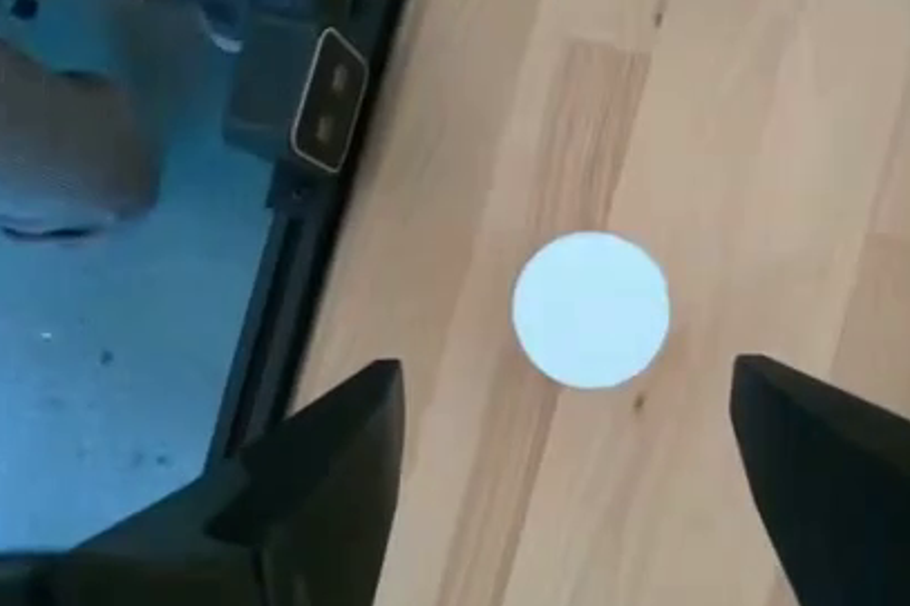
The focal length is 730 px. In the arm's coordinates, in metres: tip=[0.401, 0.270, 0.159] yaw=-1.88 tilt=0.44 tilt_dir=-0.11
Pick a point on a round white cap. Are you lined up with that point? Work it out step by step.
Round white cap: at (591, 311)
Spot straight below the gripper: (573, 357)
Error right in the image: about 0.005 m
Error up in the image: about 0.013 m
Image right, in the arm's axes = (cos(yaw), sin(yaw)) = (cos(-1.88), sin(-1.88)) = (-0.304, -0.953)
Image up, in the arm's axes = (-sin(yaw), cos(yaw)) = (0.953, -0.304)
Move = error right * image right + error up * image up = 0.005 * (-0.304, -0.953) + 0.013 * (0.953, -0.304) = (0.011, -0.009) m
Goal = tip + move = (0.401, 0.270) + (0.011, -0.009) = (0.412, 0.261) m
Length of the move = sqrt(0.011^2 + (-0.009)^2) = 0.014 m
Lined up (within 0.02 m)? 0.014 < 0.02, so yes
